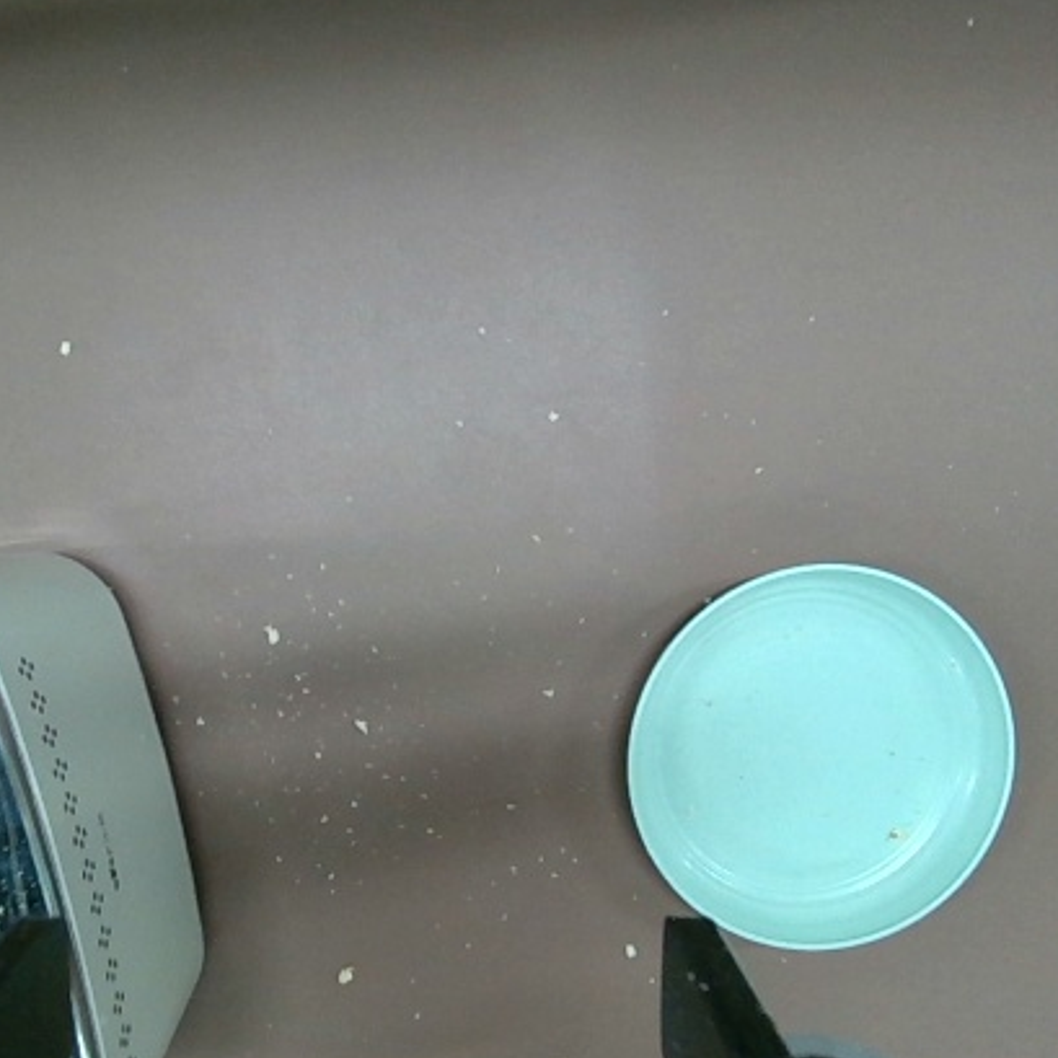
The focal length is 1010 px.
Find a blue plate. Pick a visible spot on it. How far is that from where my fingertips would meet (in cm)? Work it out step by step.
Where the fingertips would meet: at (369, 939), depth ≈ 16.4 cm
Blue plate: at (823, 735), depth ≈ 52.2 cm
Forward = object depth - fingertip depth = 52.2 - 16.4 = 35.8 cm
Right of the fingertips ≈ 21.5 cm
Down from the fingertips ≈ 3.0 cm
Total distance = √(forward² + right² + down²) = √(35.8² + 21.5² + 3.0²) = 41.9 cm
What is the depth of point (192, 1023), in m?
0.530
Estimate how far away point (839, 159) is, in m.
0.507
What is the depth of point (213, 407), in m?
0.507
